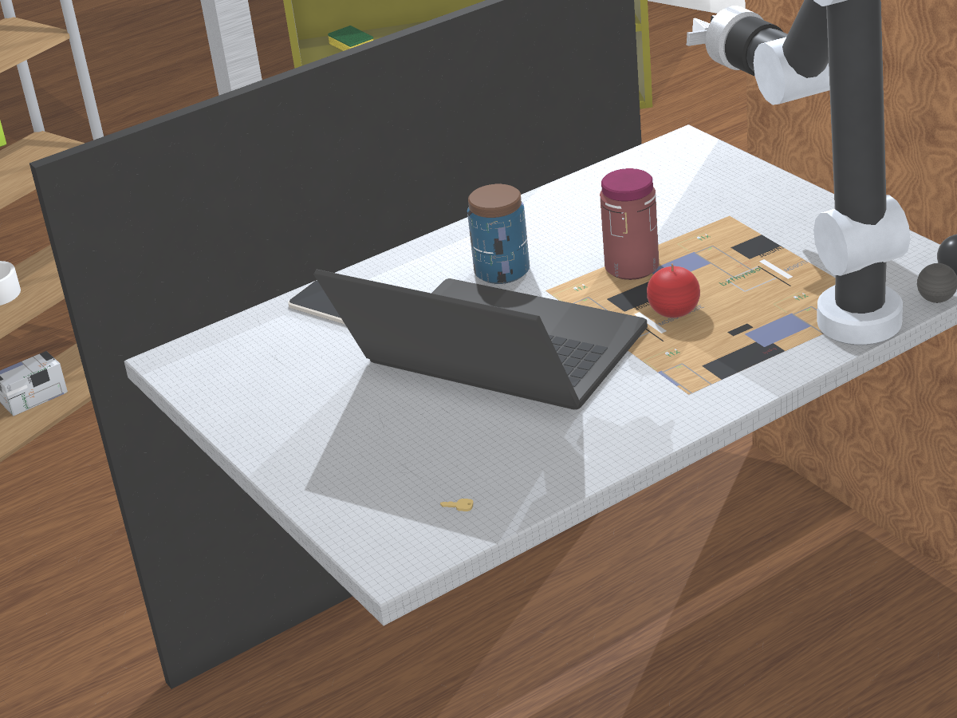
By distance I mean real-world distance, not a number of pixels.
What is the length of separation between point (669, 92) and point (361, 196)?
6.495 feet

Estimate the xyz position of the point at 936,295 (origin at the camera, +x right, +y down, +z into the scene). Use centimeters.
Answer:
(57.7, -8.0, 224.2)

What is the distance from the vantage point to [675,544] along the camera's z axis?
2.98 meters

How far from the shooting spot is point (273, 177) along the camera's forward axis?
2.52 meters

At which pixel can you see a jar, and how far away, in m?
(629, 223), 2.335 m

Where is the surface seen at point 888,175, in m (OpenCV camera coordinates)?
(0.603, -0.270, 2.617)

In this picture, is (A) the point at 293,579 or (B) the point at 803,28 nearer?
(B) the point at 803,28

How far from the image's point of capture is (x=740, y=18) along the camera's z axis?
2326 millimetres

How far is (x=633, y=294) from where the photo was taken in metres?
2.36

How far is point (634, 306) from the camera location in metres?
2.33

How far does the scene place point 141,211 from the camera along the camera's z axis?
242.4 centimetres

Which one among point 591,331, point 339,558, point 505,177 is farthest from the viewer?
point 505,177

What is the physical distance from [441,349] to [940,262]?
66.5 cm

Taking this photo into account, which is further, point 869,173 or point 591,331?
point 591,331

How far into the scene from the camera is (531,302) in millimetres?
2341

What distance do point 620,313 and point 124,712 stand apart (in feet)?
3.50

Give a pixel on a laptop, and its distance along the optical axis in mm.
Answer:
(486,336), 2078 mm

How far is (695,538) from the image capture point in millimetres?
2993

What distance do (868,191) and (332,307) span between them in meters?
0.73
